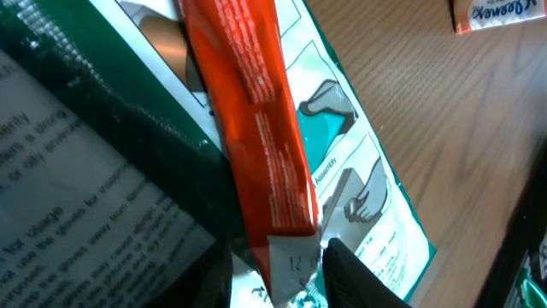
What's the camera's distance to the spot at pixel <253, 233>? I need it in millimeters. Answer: approximately 84 millimeters
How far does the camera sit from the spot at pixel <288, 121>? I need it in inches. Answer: approximately 3.0 inches
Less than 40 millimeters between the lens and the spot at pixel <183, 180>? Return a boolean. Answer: false
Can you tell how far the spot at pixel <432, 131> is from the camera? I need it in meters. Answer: approximately 0.188 meters
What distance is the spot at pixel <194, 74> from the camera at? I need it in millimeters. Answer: approximately 77 millimeters
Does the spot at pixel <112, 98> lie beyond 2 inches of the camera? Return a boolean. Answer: true
